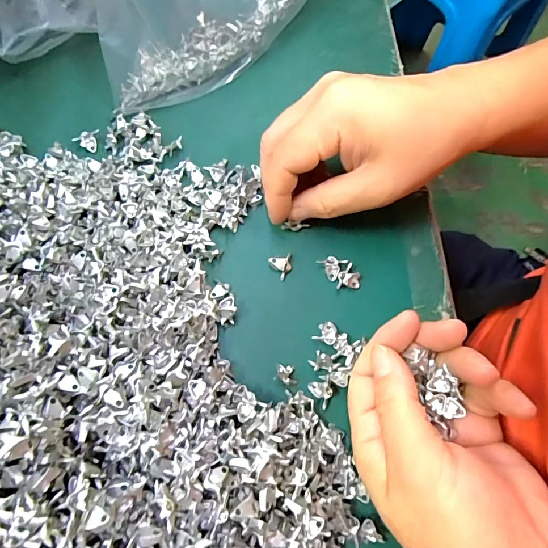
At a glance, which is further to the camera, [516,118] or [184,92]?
[184,92]

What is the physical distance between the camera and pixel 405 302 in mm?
237

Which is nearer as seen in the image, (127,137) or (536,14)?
(127,137)

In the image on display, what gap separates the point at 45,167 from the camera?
26.1 centimetres

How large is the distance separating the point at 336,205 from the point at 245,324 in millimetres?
86

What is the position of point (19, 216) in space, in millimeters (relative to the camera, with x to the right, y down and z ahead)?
(-151, -34, 232)

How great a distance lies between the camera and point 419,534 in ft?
0.481

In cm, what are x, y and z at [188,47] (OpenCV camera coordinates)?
(-6.3, -16.7, 28.9)

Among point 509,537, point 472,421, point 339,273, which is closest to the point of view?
point 509,537

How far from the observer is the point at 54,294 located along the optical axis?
216 mm

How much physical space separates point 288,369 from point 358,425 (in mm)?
51

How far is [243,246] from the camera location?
0.248 meters

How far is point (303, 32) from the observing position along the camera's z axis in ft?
1.018

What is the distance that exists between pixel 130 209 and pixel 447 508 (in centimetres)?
22.0

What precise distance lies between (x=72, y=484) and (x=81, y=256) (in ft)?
0.382

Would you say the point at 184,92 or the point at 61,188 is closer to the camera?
the point at 61,188

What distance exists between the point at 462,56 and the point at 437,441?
942 millimetres

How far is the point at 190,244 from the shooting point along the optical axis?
0.236 metres

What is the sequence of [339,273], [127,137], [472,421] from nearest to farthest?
[472,421] < [339,273] < [127,137]

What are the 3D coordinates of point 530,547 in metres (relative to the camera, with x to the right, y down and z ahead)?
(0.092, 0.098, 0.140)

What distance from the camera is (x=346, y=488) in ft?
0.641

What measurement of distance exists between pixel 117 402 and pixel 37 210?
128 millimetres

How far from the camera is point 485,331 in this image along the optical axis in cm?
29.1
